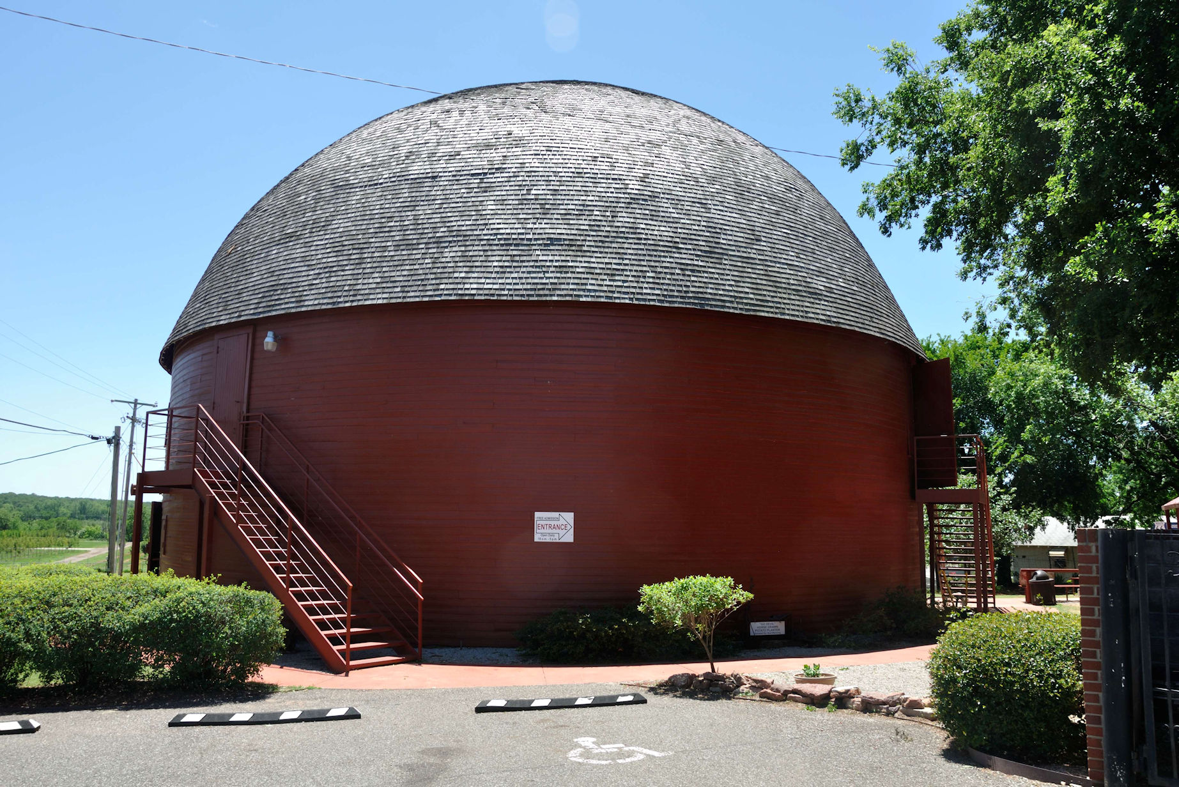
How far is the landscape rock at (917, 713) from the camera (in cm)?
818.8
